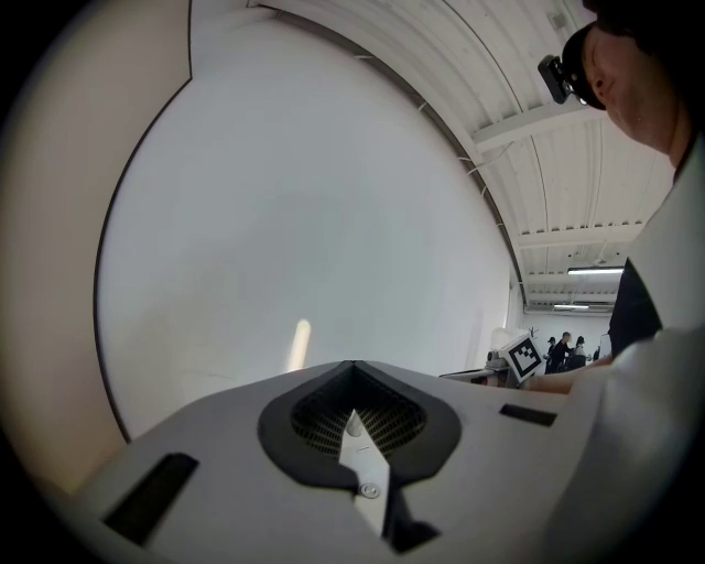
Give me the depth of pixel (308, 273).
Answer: 48.7 centimeters
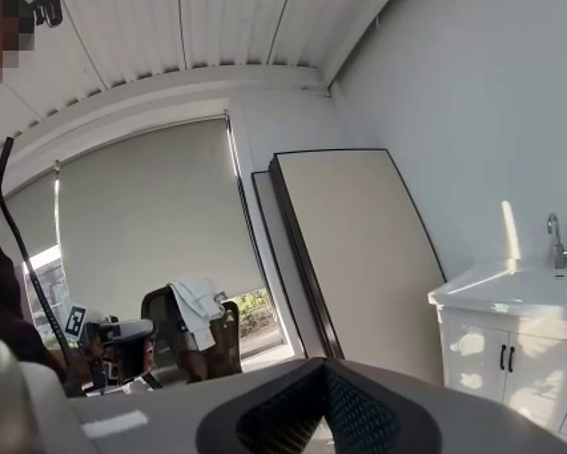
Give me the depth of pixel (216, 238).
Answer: 170.1 centimeters
